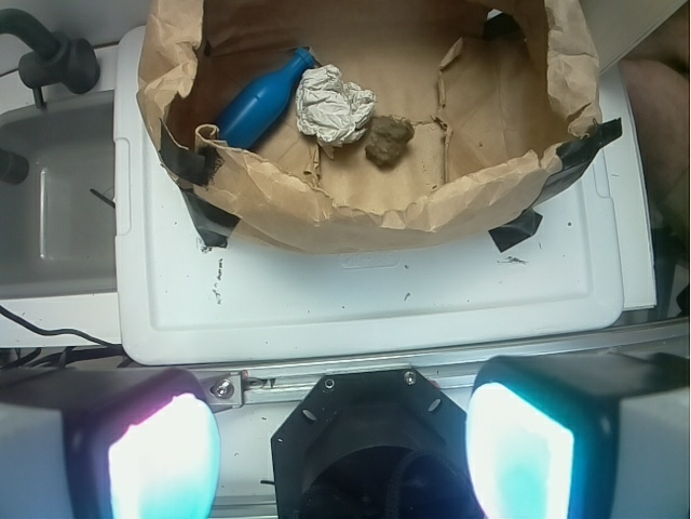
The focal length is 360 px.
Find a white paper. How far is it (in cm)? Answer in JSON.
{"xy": [334, 103], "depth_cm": 25.5}
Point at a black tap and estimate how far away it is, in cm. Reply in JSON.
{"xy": [50, 54], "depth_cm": 27.4}
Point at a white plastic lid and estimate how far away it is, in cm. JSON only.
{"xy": [356, 304], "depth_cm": 28.3}
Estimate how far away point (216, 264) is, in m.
0.288
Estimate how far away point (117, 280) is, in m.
0.294
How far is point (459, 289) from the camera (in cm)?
28.2
